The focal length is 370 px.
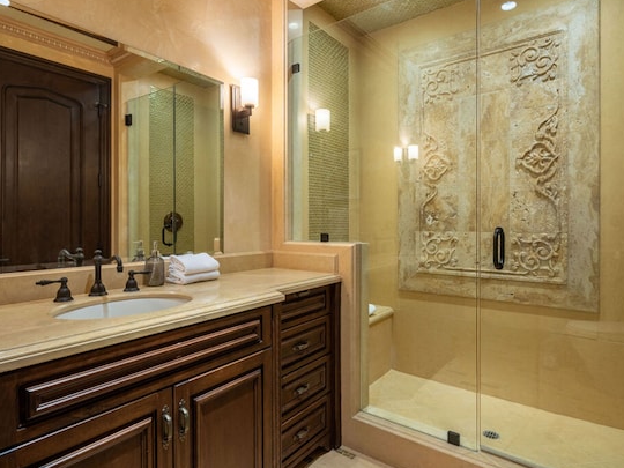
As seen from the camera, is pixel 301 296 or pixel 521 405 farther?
pixel 521 405

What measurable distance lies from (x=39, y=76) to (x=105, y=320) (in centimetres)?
101

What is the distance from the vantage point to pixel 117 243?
164cm

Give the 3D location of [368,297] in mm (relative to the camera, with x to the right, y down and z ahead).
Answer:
(326, 366, 2099)

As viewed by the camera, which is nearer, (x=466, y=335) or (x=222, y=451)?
(x=222, y=451)

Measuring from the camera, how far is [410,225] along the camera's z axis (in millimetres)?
2811

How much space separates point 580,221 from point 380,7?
202 cm

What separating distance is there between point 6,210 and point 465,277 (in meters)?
2.60

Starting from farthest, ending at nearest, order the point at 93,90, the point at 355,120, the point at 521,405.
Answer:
the point at 355,120
the point at 521,405
the point at 93,90

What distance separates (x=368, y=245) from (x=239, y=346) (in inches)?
41.2

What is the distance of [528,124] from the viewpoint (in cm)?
239

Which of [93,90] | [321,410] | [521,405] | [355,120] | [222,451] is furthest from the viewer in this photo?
[355,120]

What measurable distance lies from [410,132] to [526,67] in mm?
854

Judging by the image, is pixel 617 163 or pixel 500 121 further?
pixel 500 121

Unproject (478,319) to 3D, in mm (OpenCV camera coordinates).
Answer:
(1193, 609, 2565)

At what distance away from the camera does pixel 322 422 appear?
1916mm

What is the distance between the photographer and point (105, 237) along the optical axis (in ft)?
5.25

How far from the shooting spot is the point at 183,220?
1908 millimetres

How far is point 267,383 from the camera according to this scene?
4.77 ft

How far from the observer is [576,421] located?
2.19m

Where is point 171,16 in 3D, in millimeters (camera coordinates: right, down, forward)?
(-692, -1076, 1821)

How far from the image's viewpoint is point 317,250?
7.14ft

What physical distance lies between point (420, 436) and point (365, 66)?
8.47ft
